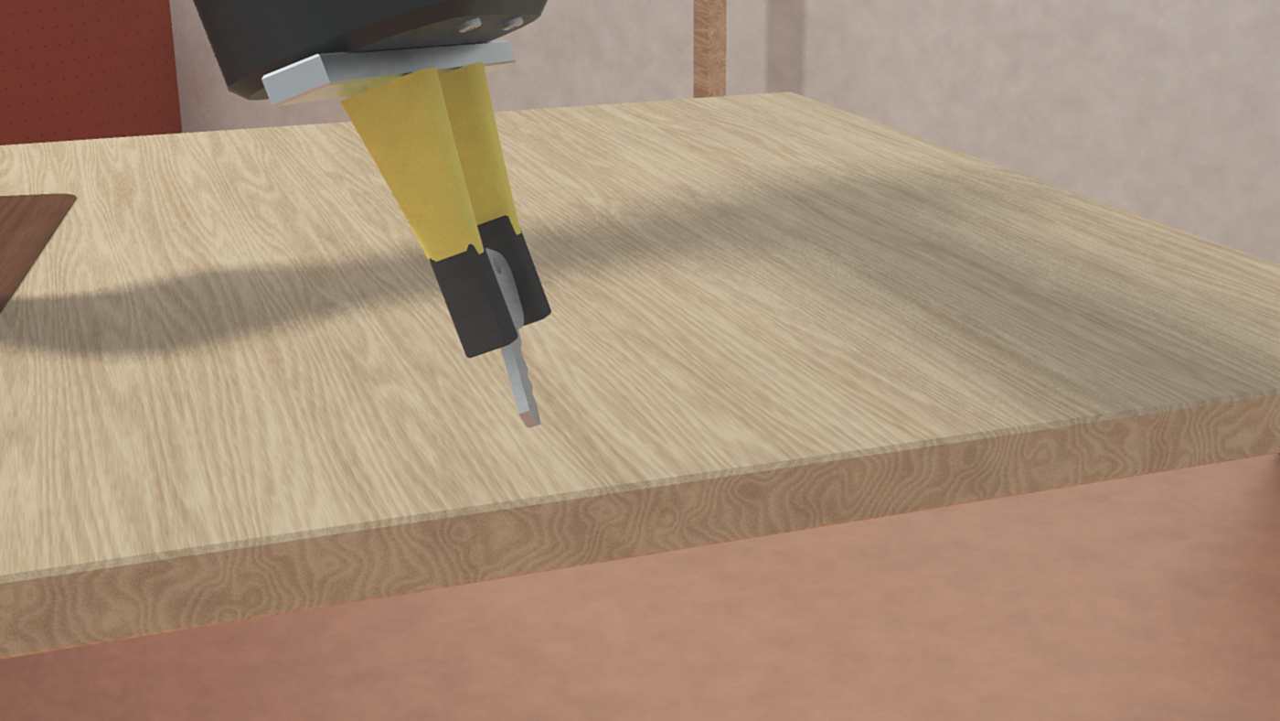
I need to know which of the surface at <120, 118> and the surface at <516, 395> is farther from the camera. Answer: surface at <120, 118>
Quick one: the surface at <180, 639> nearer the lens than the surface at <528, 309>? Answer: Nope.
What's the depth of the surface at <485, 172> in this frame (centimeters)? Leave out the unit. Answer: 37.7
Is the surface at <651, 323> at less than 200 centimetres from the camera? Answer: Yep.
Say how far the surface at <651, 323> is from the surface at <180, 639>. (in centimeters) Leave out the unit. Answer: 160.0
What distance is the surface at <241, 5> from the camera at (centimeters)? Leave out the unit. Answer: 31.4
